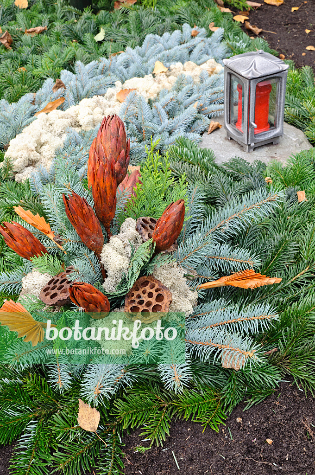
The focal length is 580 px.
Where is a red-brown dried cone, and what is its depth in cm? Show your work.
Location: (104, 192)
Opposite edges: (102, 160), (109, 238)
Size in pixels = sqrt((109 - 102)^2 + (238 - 160)^2) = 78 px
Real size ≈ 11.5 cm
Depth = focal length * real size / size in pixels = 580 * 11.5 / 78 = 85.5 cm
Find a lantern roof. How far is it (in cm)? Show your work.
Location: (255, 64)
Opposite edges: (223, 63), (288, 65)
Size in pixels = sqrt((288 - 223)^2 + (65 - 63)^2) = 65 px
Real size ≈ 14.4 cm
Depth = focal length * real size / size in pixels = 580 * 14.4 / 65 = 128.5 cm
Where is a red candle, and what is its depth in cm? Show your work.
Location: (258, 106)
Opposite edges: (254, 133), (261, 82)
Size in pixels = sqrt((261 - 254)^2 + (133 - 82)^2) = 51 px
Real size ≈ 12.0 cm
Depth = focal length * real size / size in pixels = 580 * 12.0 / 51 = 136.5 cm
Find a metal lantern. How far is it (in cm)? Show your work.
Location: (254, 99)
Opposite edges: (251, 151), (255, 51)
Size in pixels = sqrt((255 - 251)^2 + (151 - 51)^2) = 100 px
Real size ≈ 23.3 cm
Depth = focal length * real size / size in pixels = 580 * 23.3 / 100 = 135.1 cm
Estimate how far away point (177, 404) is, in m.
0.904
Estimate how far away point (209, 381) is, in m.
0.929
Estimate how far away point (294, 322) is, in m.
0.952
